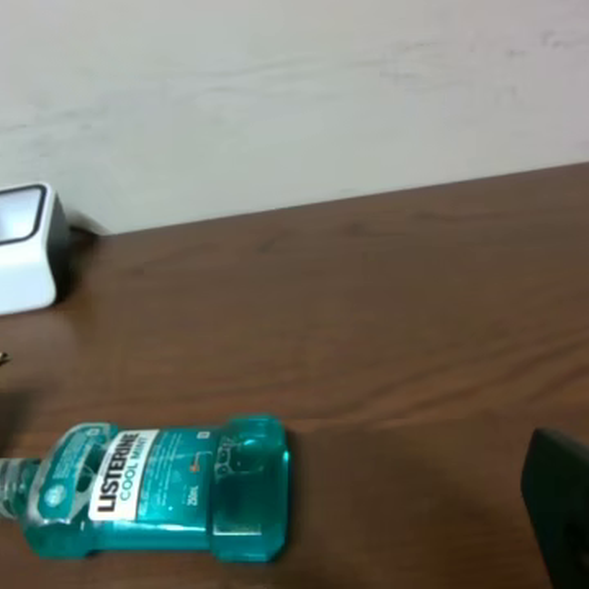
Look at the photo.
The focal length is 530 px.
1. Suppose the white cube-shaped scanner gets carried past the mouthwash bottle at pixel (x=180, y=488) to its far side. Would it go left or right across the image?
right
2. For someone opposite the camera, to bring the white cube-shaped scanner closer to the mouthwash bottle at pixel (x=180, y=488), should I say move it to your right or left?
left
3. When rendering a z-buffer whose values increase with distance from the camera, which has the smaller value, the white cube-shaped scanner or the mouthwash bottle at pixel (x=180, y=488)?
the mouthwash bottle
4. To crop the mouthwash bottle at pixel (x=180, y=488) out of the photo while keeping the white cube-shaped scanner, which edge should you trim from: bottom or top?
bottom
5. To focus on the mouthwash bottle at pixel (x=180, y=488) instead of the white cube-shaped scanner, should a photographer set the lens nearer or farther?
nearer
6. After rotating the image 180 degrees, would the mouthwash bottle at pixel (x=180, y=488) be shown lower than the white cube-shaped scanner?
no
